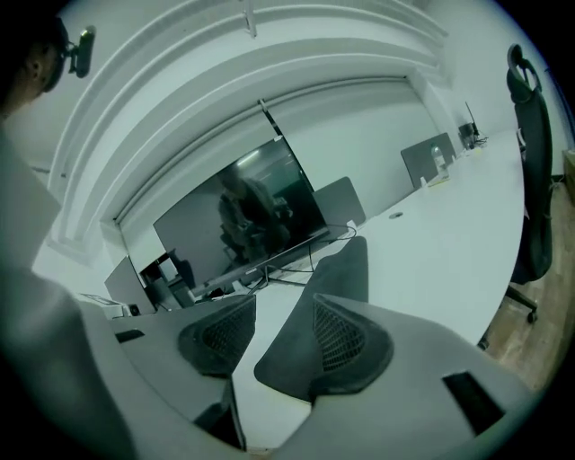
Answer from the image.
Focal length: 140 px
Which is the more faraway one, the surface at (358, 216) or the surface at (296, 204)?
surface at (358, 216)

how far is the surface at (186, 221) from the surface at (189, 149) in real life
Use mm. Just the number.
750

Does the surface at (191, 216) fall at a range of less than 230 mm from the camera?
No

